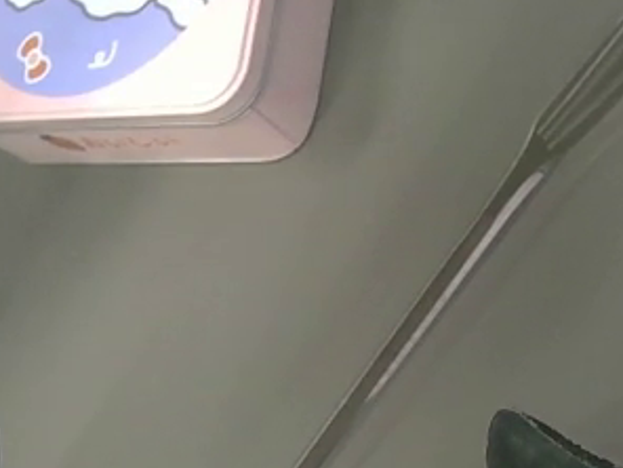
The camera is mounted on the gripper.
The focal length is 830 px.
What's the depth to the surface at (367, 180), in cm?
34.8 centimeters, roughly.
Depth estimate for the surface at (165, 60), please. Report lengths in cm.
Close to 33.1 centimeters.
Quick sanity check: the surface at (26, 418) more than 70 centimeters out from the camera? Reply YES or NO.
NO
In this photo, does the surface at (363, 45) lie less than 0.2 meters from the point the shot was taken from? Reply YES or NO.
NO
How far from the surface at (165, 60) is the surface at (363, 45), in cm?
They're about 8.8 centimeters apart.
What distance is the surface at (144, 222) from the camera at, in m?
0.393 meters or so.
